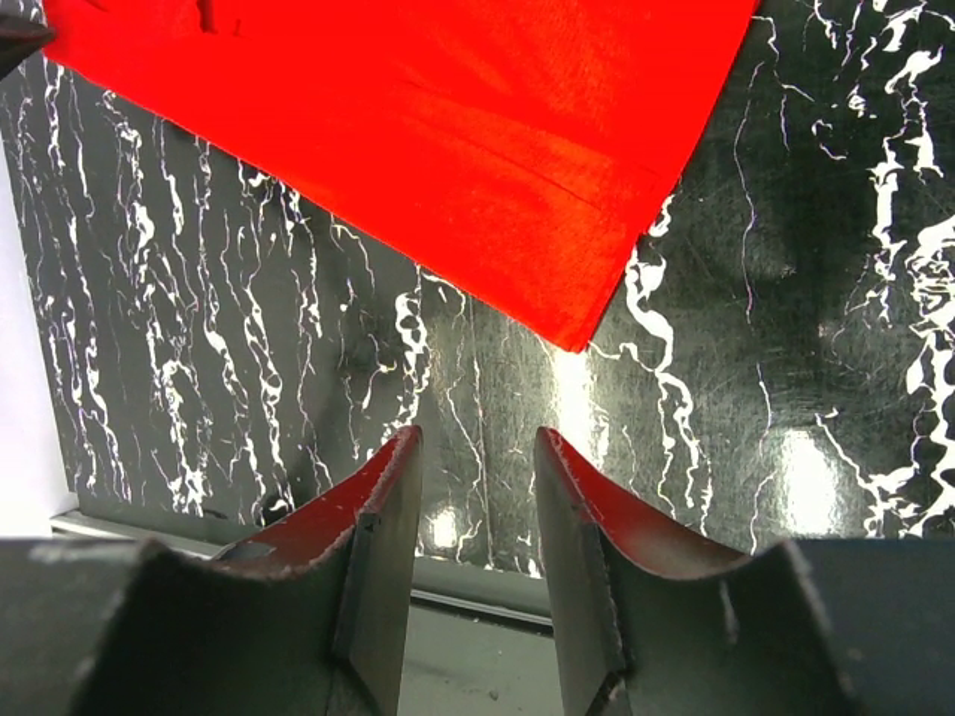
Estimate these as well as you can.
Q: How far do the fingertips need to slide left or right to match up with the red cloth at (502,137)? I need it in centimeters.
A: Right by 1.4 centimeters
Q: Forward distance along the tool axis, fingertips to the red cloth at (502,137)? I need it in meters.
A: 0.259 meters
